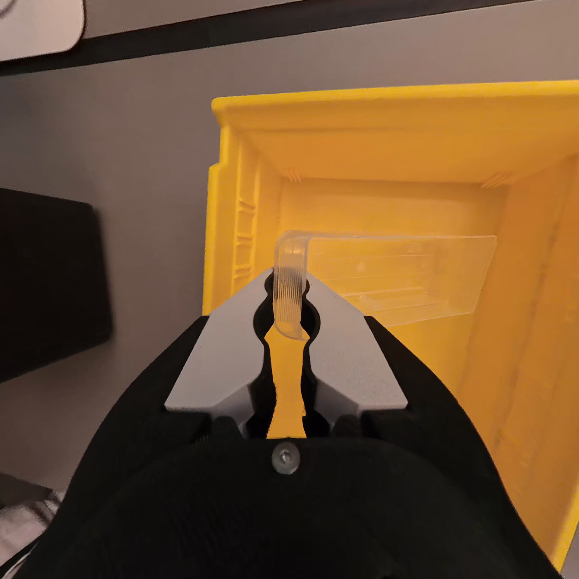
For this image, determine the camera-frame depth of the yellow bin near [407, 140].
14.8 centimetres
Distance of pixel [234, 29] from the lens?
22.0 centimetres
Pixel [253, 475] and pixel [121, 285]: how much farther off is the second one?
24.4 centimetres
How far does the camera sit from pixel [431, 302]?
19.4 centimetres
